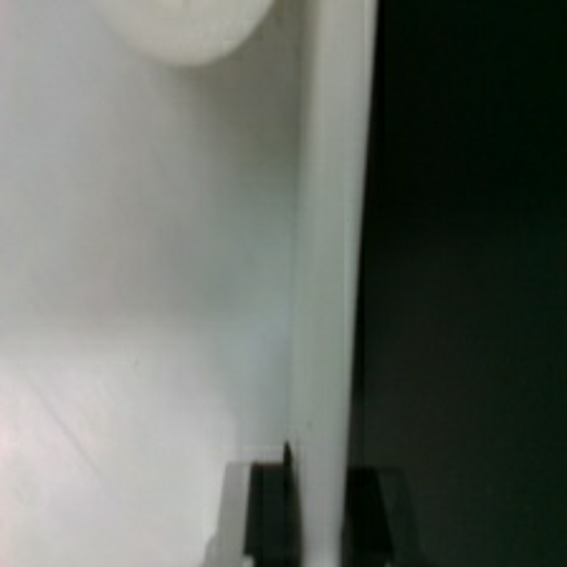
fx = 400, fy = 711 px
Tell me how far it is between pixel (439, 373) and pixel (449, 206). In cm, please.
Straight-line distance, pixel (439, 373) to pixel (449, 206): 2.8 centimeters.
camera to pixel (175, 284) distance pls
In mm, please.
In this image, the depth of pixel (175, 284) is roughly 94 millimeters.
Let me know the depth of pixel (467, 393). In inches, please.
The z-distance from the camera to pixel (467, 393) is 4.6 inches.
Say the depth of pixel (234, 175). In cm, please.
Pixel (234, 175) is at a depth of 8.6 centimeters.
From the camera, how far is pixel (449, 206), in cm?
Along the camera's viewing axis, pixel (449, 206) is 10.7 centimeters out.
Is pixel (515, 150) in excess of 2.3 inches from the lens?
yep
